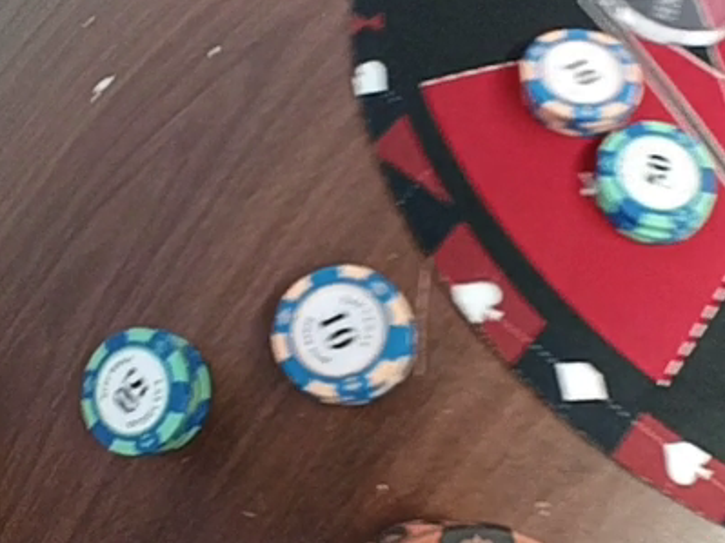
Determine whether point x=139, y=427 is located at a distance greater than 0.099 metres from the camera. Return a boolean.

true

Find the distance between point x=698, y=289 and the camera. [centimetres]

17.7 centimetres.

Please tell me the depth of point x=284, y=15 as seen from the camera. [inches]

Maybe 9.7 inches.

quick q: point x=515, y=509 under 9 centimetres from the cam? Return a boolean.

false

